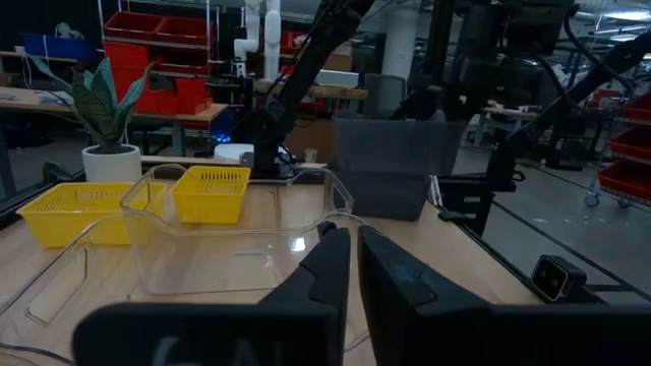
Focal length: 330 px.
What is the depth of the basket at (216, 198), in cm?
52.1
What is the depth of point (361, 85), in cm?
246.9
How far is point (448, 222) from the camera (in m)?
0.66
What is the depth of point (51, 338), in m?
0.31
